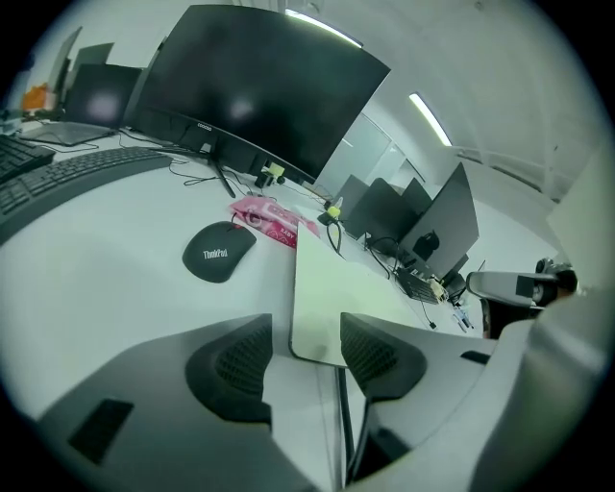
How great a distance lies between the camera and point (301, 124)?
0.272m

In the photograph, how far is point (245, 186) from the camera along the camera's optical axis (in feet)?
1.288

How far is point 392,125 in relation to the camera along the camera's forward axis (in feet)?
7.481

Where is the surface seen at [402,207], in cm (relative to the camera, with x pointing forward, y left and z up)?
(52.9, -38.8, 14.8)

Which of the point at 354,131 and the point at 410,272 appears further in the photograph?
the point at 354,131

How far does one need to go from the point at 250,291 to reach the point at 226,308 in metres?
0.033

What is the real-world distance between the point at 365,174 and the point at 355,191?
2.699 metres

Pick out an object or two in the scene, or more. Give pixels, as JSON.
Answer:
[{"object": "notebook", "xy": [336, 287]}]

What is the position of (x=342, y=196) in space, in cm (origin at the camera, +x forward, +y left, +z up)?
(70.8, -17.8, 23.6)

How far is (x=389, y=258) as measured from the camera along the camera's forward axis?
2.100 ft

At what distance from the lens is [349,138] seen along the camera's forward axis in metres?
2.442

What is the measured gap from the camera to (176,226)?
14.6cm

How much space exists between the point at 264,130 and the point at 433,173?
451.7cm

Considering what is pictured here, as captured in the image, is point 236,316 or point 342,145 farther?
point 342,145

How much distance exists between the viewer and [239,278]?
0.483ft

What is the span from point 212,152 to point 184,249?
1.285 ft

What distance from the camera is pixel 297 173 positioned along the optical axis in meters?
0.334
